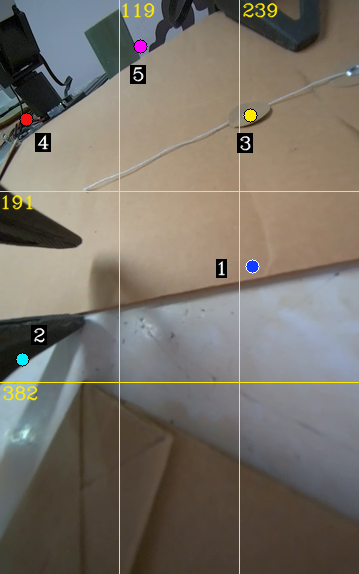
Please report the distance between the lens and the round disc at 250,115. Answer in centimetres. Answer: Relative to the camera, the round disc at 250,115 sits at a depth of 12.7 cm.
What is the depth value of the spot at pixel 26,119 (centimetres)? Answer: From where the picture was taken, the spot at pixel 26,119 is about 42.4 cm away.
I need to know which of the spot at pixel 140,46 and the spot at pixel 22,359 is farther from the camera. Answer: When the spot at pixel 140,46 and the spot at pixel 22,359 are compared by camera distance, the farther is the spot at pixel 140,46.
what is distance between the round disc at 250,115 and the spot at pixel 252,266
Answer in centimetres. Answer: The straight-line distance between the round disc at 250,115 and the spot at pixel 252,266 is 11.4 cm.
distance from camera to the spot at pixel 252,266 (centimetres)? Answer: The spot at pixel 252,266 is at a depth of 7.5 cm.
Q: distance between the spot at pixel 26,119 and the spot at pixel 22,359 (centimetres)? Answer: The straight-line distance between the spot at pixel 26,119 and the spot at pixel 22,359 is 57.9 cm.
